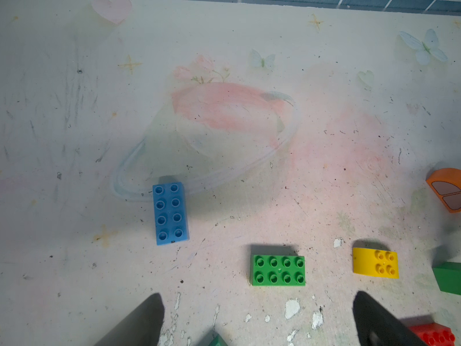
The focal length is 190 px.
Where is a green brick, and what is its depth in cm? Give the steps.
Location: (276, 270)
Edges: (252, 270), (304, 270)
Size in pixels = 304 - 252 = 52 px
Physical size ~ 6.2 cm
Depth = focal length * physical size / size in pixels = 190 * 6.2 / 52 = 22.7 cm
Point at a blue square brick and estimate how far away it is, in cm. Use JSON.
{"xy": [169, 197], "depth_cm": 22.0}
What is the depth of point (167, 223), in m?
0.214
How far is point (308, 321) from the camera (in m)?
0.237
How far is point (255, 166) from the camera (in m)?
0.271
